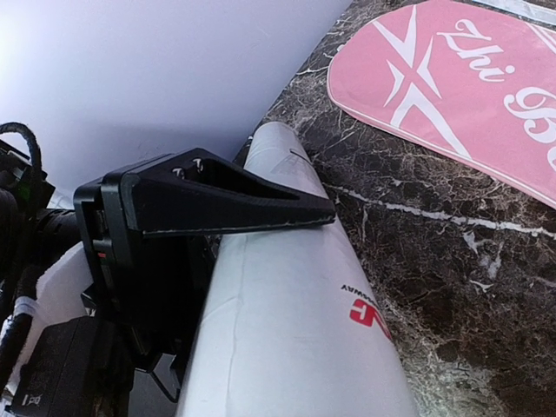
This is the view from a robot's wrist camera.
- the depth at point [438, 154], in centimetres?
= 24
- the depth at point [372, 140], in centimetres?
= 31
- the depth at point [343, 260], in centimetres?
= 10
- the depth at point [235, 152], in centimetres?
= 61
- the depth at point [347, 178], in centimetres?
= 32
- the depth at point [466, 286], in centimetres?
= 18
